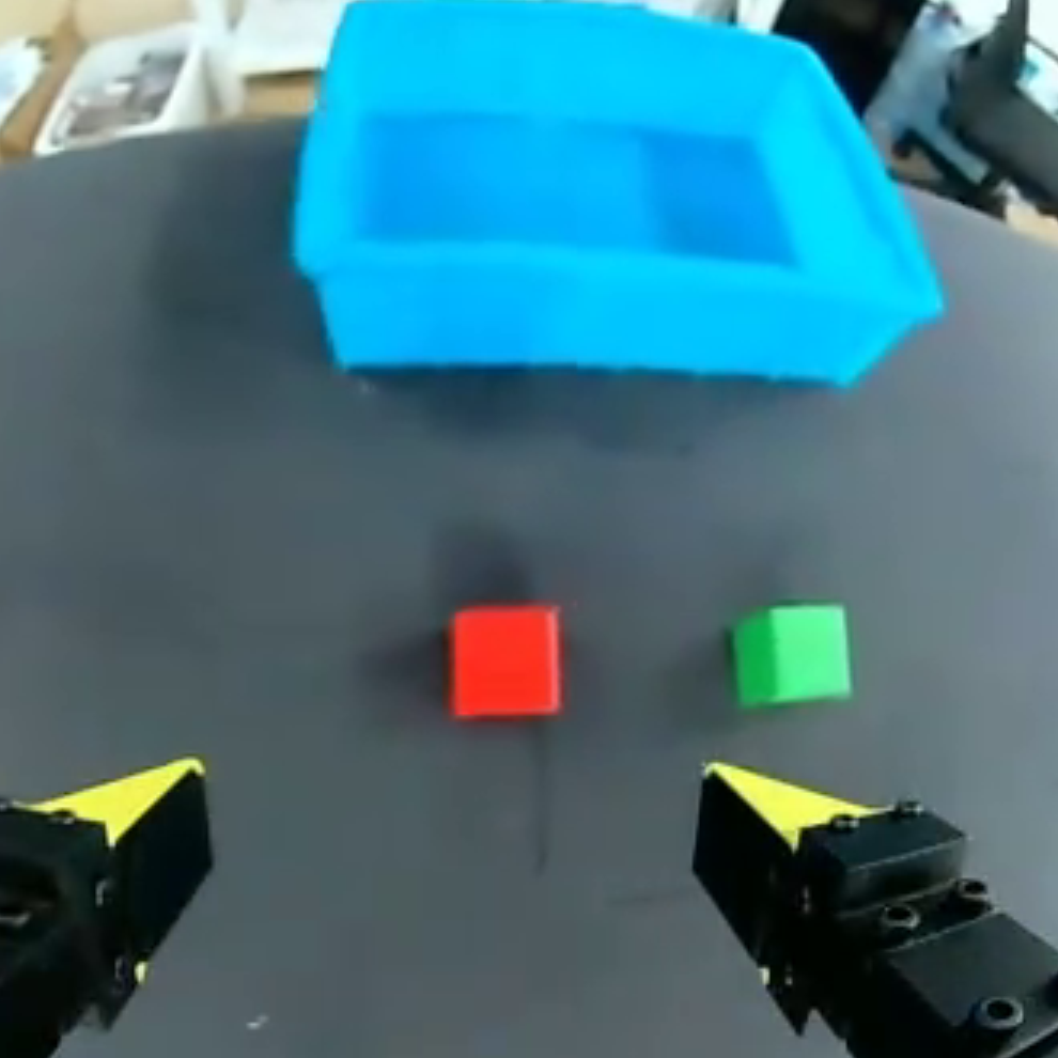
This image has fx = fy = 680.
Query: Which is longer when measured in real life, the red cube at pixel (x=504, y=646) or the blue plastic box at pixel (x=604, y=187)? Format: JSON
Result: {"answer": "blue plastic box"}
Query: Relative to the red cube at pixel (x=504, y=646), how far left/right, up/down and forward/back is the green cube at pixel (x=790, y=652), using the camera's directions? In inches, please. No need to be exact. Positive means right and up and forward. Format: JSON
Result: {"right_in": 4, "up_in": 0, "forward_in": 0}
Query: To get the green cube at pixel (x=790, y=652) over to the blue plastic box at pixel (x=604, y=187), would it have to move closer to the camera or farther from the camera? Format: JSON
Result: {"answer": "farther"}
